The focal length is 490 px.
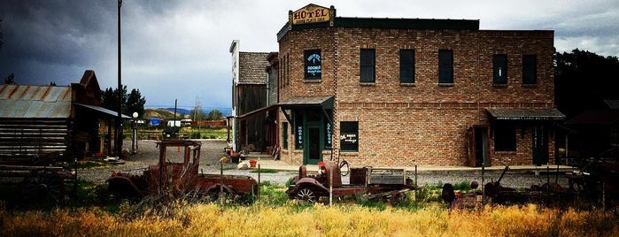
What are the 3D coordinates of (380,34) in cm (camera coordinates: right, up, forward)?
(355, 420, 2477)

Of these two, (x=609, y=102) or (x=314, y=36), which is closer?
(x=314, y=36)

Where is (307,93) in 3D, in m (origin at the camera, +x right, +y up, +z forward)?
(-0.09, 1.30, 25.48)

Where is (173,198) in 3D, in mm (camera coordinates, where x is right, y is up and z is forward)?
(-3179, -1868, 11516)

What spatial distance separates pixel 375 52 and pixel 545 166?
10.3 meters

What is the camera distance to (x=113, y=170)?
2338 centimetres

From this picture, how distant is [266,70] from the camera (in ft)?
114

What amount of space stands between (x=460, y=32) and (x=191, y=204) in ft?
57.9

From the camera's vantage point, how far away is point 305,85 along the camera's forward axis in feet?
83.8

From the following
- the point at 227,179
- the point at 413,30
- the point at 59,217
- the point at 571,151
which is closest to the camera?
the point at 59,217

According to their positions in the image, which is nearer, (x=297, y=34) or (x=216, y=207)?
(x=216, y=207)

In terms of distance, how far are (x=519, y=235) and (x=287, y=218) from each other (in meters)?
4.78

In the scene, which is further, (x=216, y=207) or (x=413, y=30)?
(x=413, y=30)

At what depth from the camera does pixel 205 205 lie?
475 inches

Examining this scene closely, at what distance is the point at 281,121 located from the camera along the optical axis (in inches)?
1106

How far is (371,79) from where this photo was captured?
25.0m

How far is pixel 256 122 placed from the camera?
36594 mm

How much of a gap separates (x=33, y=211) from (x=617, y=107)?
144ft

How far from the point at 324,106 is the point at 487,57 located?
8774 millimetres

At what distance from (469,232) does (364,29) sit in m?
16.2

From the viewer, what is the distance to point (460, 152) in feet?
82.3

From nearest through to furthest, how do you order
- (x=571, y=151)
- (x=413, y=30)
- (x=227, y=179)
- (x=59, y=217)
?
(x=59, y=217), (x=227, y=179), (x=413, y=30), (x=571, y=151)

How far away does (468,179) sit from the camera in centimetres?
2042
